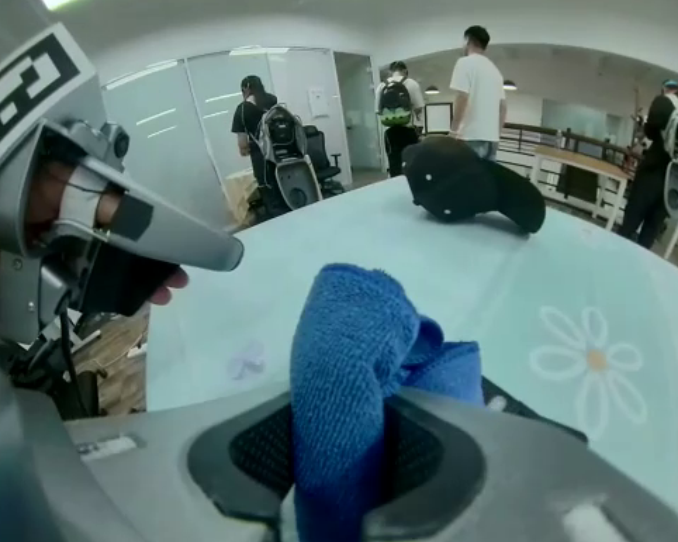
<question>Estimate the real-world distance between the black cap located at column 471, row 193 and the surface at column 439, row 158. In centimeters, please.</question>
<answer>6.9</answer>
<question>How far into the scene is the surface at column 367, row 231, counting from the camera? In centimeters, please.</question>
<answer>36.0</answer>
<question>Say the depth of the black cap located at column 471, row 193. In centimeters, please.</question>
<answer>26.7</answer>
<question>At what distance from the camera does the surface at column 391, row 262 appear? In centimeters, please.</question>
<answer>27.6</answer>
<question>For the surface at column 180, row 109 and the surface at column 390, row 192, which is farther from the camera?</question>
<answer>surface at column 180, row 109</answer>
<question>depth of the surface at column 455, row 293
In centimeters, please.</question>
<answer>21.1</answer>
